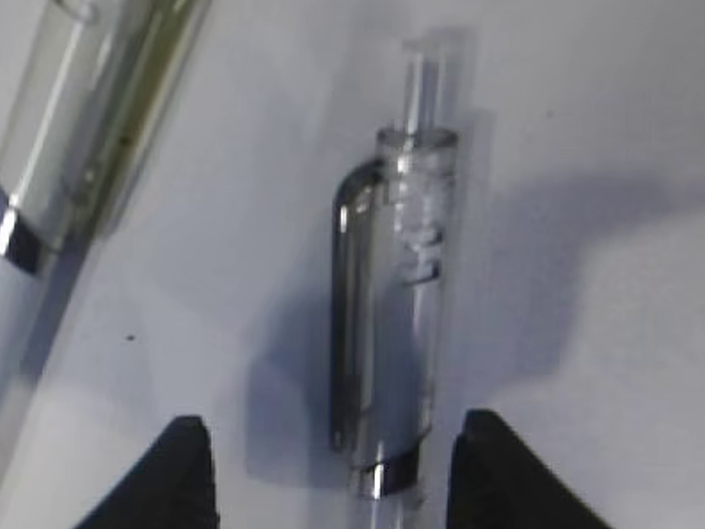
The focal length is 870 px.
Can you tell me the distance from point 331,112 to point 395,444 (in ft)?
0.155

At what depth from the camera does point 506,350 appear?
129 mm

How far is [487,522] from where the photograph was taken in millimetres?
98

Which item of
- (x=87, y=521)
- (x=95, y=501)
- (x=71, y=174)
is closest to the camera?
(x=87, y=521)

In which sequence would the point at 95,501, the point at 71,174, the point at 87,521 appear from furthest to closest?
the point at 95,501
the point at 71,174
the point at 87,521

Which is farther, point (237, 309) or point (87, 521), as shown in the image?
point (237, 309)

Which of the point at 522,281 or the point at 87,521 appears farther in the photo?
the point at 522,281

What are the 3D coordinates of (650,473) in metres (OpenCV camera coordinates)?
(0.046, 0.032, 0.136)

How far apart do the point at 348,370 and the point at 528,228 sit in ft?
0.105

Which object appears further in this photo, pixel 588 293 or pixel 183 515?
pixel 588 293

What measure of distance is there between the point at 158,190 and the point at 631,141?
6.5 cm

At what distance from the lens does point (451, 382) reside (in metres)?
0.131

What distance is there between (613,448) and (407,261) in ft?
0.155

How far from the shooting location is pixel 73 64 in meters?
0.106

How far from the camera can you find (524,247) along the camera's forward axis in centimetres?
12.4

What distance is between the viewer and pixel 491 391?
13.1 cm

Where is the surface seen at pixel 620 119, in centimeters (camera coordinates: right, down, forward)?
(3.6, -1.9, 11.8)

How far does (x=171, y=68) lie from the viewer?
0.114m

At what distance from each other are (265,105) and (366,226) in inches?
0.84

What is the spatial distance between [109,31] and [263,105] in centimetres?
2.2

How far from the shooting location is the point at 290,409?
131mm

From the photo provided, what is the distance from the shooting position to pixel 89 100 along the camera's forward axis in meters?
0.108

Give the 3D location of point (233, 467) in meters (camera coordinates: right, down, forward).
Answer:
(-0.018, 0.031, 0.134)
